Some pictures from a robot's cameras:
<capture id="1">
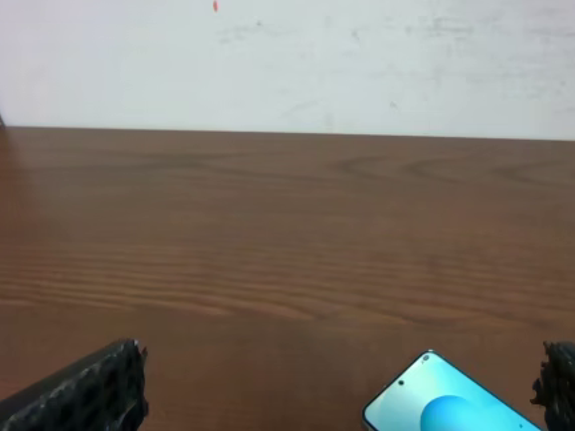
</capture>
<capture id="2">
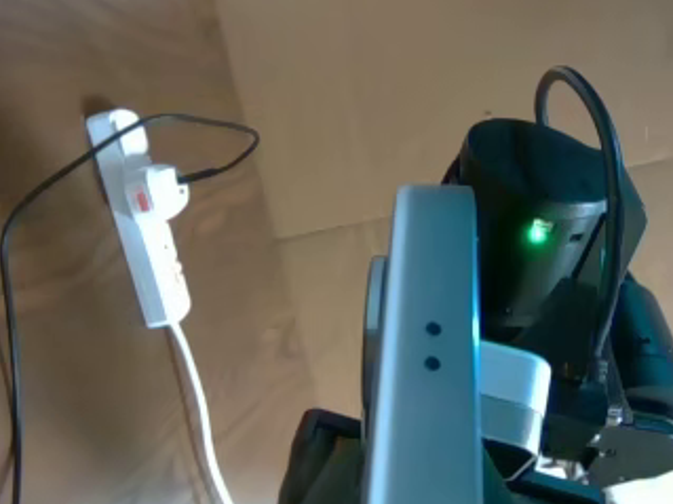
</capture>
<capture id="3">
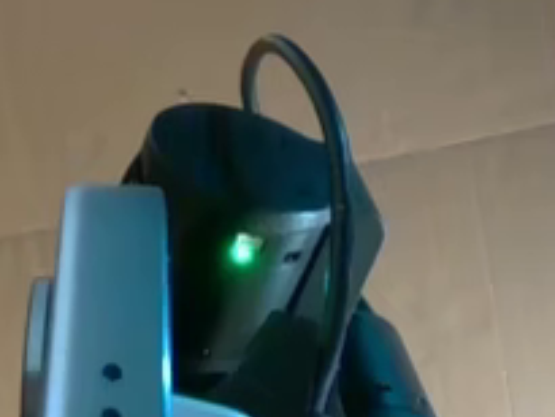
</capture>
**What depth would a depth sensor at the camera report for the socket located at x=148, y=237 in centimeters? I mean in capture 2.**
65.7

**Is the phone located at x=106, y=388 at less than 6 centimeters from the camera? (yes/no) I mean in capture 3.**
No.

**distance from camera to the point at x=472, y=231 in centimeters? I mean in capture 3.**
105.6

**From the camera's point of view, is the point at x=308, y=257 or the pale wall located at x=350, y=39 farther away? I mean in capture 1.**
pale wall located at x=350, y=39

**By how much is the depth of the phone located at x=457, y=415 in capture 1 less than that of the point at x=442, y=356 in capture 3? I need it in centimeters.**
83.5

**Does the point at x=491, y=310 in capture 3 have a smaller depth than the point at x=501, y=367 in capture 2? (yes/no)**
No.

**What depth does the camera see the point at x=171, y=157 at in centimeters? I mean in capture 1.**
57.2

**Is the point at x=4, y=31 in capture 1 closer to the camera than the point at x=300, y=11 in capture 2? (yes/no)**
Yes.

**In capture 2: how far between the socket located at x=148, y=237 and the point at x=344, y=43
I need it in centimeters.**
49.3

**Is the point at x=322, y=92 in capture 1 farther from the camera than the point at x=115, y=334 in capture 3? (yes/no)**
Yes.

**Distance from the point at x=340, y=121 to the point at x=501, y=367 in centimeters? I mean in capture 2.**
89.6

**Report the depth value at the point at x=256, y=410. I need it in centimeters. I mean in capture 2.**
89.1

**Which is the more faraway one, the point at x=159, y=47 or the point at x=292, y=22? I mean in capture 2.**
point at x=292, y=22

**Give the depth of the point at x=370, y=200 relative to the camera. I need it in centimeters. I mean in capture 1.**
45.6

